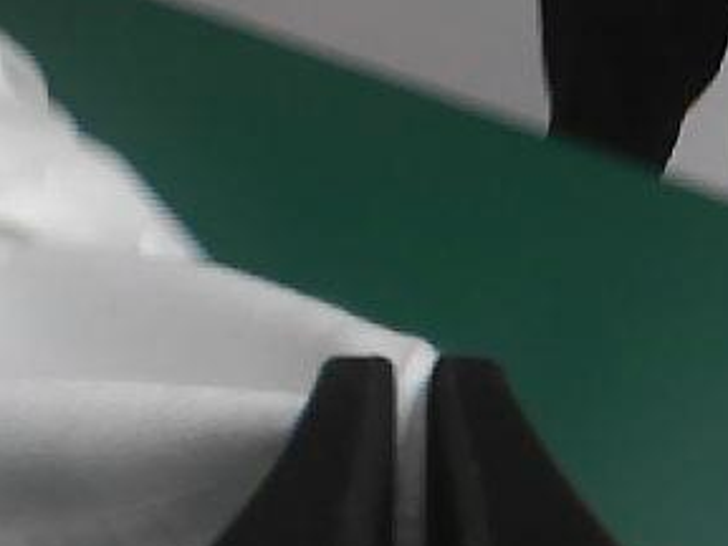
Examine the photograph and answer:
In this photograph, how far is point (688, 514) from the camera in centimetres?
58.5

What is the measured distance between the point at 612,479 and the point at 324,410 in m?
0.509

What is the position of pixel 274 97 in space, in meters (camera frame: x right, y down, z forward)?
(-0.055, -0.107, 0.756)

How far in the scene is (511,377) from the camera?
2.063ft

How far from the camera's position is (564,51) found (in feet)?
3.638

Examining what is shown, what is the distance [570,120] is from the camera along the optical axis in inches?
46.55

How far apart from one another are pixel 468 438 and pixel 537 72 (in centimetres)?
197.6

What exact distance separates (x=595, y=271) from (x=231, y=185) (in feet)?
0.682

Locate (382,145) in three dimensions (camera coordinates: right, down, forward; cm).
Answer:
(1.1, -7.5, 73.1)

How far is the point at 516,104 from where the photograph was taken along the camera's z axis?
1.972m

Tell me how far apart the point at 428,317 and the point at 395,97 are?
17.0cm

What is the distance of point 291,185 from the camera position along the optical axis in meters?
0.708

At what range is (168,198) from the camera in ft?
2.293

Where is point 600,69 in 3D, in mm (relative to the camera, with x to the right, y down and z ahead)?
(211, -180, 1095)

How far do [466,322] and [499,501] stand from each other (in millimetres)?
558

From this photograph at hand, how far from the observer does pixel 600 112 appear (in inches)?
44.95

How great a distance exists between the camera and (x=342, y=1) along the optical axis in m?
2.141

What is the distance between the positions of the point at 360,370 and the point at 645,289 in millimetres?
573
